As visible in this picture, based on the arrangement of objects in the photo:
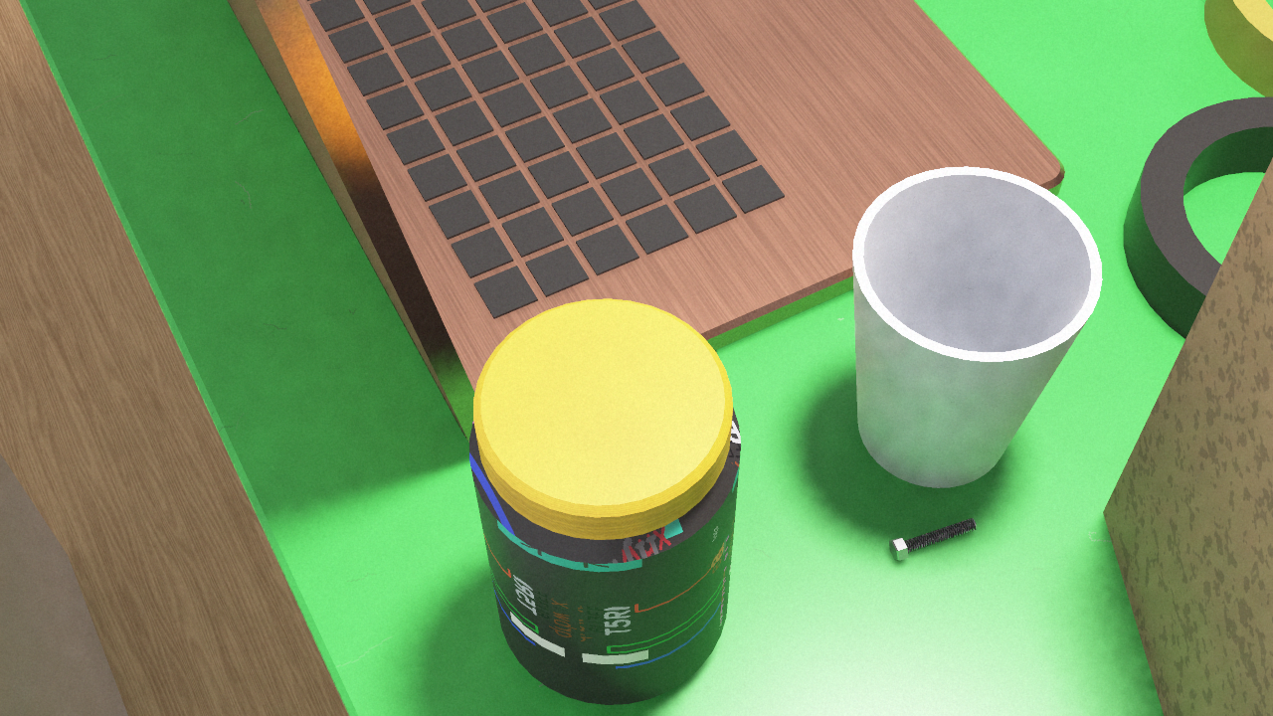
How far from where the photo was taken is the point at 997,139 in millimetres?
561

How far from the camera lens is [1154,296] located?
1.736 feet

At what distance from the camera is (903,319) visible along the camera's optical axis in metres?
0.50

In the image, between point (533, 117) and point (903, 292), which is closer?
point (903, 292)

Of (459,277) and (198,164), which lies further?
(198,164)

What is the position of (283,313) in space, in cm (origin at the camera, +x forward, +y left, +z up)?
(53.6, 12.0, 1.5)

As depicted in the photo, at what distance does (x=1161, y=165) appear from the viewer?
538mm

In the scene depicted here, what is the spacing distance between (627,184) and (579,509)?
21.0 centimetres

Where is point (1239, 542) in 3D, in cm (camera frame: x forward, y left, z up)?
(38.9, -14.9, -4.6)

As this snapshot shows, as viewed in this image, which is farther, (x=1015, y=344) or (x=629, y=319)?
(x=1015, y=344)

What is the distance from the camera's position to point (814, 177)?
1.811 feet

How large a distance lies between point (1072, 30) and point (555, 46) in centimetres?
20.0

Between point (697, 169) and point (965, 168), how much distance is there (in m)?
0.12

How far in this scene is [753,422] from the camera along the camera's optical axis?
0.51 meters

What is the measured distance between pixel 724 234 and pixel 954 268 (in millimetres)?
88

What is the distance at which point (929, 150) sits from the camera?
1.833 feet

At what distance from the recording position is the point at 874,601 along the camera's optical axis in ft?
1.55
